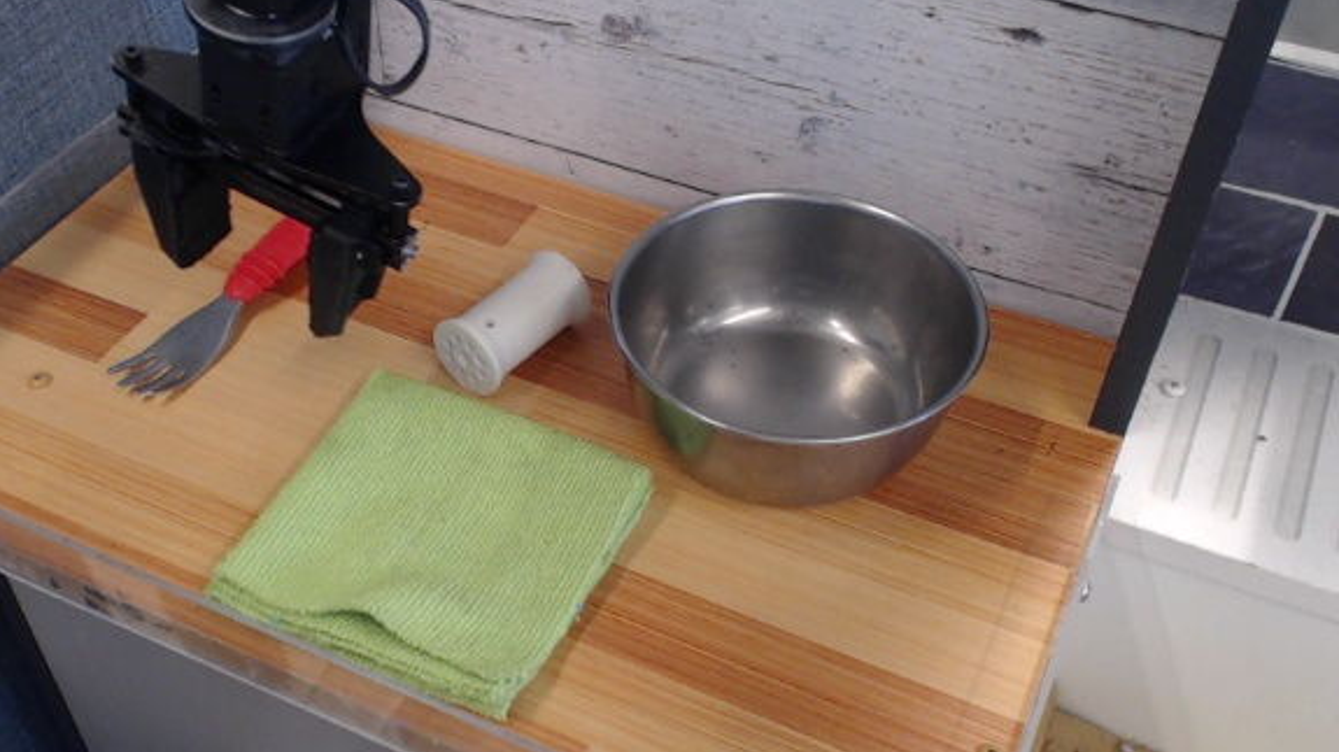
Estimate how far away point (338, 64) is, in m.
0.405
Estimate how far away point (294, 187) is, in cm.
42.2
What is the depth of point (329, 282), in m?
0.427
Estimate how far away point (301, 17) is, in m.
0.372
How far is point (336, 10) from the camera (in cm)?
38.0
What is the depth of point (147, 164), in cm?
42.7
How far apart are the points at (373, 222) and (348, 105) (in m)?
0.037
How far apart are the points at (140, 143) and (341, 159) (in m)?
0.064
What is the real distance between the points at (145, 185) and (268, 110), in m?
0.067
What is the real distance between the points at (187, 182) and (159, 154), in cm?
1.8
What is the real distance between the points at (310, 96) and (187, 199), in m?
0.069
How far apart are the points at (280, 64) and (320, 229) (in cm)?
5.4
